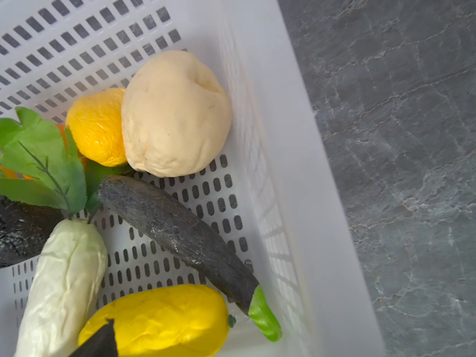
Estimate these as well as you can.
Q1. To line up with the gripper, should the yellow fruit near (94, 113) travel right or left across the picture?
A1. right

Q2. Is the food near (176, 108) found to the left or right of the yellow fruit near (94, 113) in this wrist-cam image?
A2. right

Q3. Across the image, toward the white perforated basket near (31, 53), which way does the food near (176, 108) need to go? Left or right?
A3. left

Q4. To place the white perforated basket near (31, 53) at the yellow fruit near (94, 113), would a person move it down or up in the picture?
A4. down

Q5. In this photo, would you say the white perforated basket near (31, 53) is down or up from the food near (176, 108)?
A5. up

